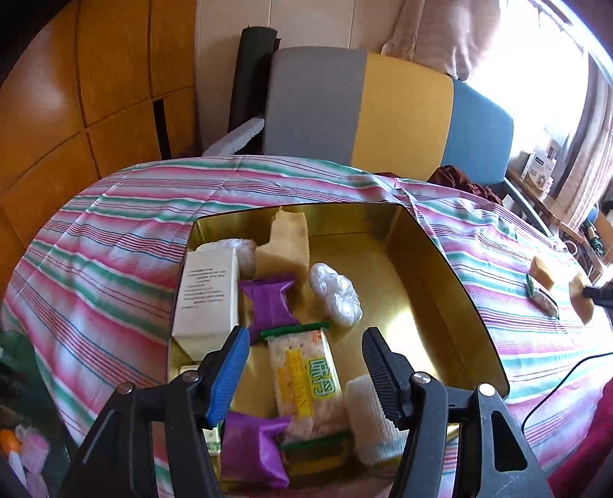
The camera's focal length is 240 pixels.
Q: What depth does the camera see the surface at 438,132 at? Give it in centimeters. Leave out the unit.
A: 72.0
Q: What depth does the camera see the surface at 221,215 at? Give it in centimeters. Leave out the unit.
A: 26.4
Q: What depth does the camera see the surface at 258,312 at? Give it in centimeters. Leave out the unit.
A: 20.2
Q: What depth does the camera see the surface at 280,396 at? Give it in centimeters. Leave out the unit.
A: 16.1
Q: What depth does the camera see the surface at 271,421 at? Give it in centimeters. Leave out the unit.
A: 14.0
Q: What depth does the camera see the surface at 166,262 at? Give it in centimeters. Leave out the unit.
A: 27.5
